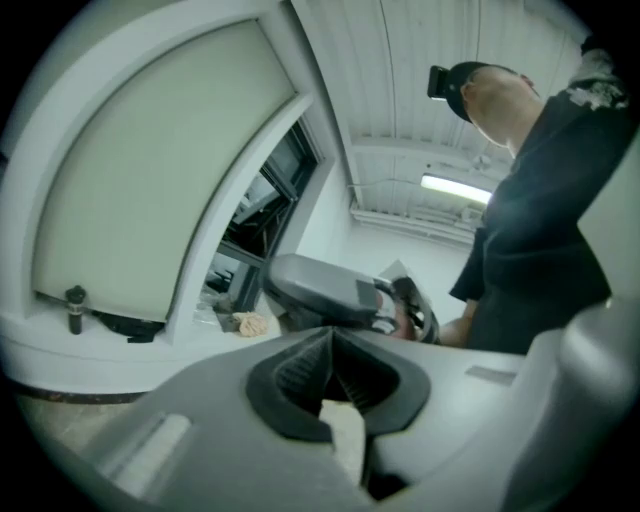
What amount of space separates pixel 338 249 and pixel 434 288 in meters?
1.694

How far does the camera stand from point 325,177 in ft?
5.124

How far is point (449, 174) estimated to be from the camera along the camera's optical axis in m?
1.388

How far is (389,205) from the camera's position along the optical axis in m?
2.475

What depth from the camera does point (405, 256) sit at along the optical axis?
2.368m

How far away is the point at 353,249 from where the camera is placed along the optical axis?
8.808 ft

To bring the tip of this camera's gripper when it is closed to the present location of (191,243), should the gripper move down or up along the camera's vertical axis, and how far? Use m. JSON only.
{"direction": "up", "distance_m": 0.107}

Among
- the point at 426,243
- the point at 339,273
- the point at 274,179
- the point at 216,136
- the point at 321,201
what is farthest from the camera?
the point at 426,243

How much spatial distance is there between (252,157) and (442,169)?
198.7 cm

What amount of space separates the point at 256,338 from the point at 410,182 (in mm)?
2553

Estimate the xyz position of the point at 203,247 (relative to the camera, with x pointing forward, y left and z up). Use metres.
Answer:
(0.619, 0.590, 0.031)

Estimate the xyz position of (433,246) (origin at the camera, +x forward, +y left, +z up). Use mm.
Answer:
(2255, -1868, 125)

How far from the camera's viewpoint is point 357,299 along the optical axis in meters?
0.090

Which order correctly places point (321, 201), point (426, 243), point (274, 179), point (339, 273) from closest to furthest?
point (339, 273), point (274, 179), point (321, 201), point (426, 243)

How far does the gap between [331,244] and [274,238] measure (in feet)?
3.005

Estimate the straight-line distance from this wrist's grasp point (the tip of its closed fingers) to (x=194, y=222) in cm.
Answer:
87.2

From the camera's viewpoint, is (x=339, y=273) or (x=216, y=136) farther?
(x=216, y=136)

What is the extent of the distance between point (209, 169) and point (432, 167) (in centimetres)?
215.3

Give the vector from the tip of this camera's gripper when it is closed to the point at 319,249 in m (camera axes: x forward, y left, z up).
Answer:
(1.710, 0.069, 0.106)

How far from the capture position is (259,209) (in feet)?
5.239

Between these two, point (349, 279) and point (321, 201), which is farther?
point (321, 201)

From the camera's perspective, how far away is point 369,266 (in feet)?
8.217

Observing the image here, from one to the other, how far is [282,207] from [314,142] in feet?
2.643

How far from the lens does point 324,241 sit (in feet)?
6.232

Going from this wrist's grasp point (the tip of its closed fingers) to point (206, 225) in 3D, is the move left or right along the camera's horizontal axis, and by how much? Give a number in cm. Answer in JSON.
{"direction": "left", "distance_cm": 60.1}

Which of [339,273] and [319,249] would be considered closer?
[339,273]

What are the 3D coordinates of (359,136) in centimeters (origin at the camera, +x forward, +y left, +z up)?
(146.4, -40.5, 136.4)
